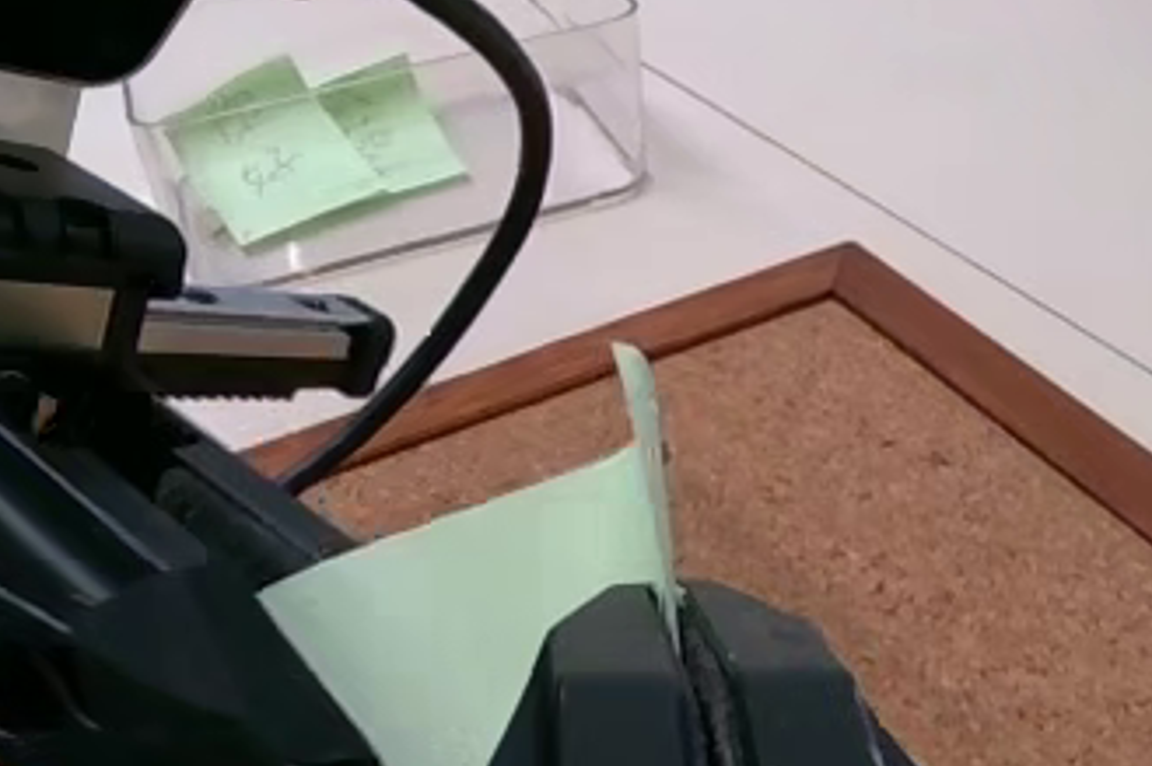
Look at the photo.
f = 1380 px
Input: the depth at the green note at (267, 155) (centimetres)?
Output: That's 42.3 centimetres.
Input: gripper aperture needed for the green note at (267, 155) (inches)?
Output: I'd say 1.8 inches.
